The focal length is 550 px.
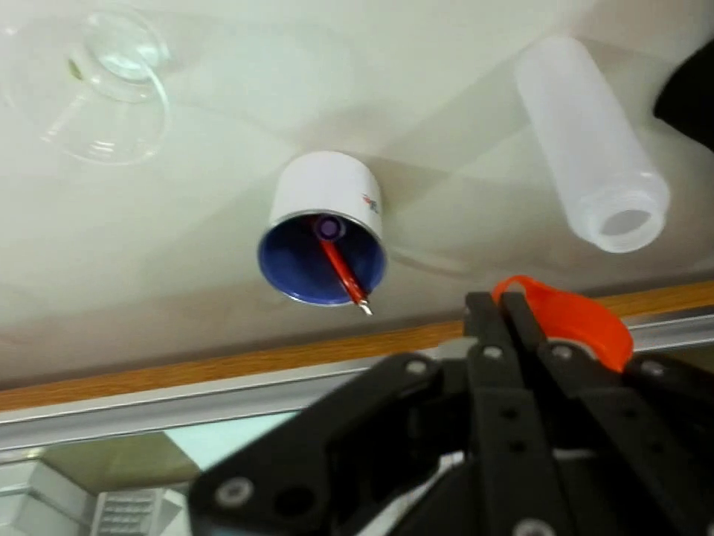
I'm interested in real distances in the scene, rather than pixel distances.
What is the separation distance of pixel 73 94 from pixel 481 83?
1.002ft

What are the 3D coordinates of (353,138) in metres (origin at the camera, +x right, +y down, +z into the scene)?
(-0.002, -0.103, 0.433)

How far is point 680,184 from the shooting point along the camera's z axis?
0.449m

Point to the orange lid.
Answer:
[579,319]

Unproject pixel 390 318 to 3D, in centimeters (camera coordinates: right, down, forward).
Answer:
(3.6, 5.2, 56.8)

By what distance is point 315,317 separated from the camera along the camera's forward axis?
1.873 feet

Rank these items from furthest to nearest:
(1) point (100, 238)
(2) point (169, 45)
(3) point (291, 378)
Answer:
(1) point (100, 238) → (3) point (291, 378) → (2) point (169, 45)

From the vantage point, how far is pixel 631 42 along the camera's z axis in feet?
1.227

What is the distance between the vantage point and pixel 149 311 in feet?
1.905

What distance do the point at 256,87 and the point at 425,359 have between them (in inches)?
13.44

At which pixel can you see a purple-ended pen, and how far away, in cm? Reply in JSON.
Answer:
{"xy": [328, 227], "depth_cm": 36.6}

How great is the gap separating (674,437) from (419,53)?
1.152 feet

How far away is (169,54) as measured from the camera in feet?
1.316

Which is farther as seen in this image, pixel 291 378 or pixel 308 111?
pixel 291 378

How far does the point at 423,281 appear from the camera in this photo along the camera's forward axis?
20.96 inches

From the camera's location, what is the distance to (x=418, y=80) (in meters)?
0.402

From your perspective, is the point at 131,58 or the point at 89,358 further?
the point at 89,358

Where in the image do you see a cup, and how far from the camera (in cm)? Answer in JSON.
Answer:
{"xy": [326, 183], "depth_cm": 39.7}

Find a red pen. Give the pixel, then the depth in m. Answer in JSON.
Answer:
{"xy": [343, 266], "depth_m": 0.419}

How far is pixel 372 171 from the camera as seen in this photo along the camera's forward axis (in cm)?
45.2

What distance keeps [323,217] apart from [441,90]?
0.135 m
